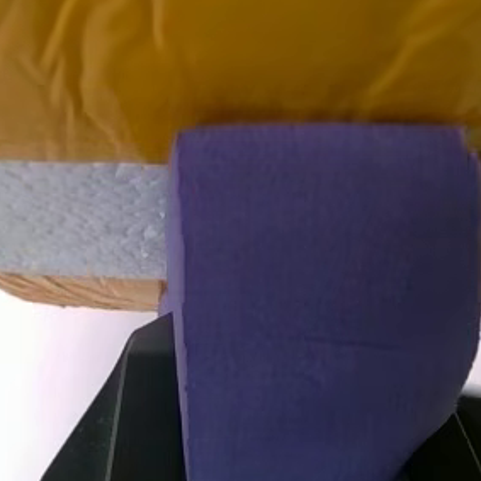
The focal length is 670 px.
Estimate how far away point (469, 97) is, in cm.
5.8
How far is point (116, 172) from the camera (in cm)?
6.8
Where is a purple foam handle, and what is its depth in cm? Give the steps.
Pixel: (323, 359)
Edges: (177, 379), (466, 379)
Span in the image = 466 - 177 = 289 px
Physical span ≈ 2.7 cm
Distance = focal length * physical span / span in the image = 670 * 2.7 / 289 = 6.3 cm
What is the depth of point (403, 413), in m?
0.061
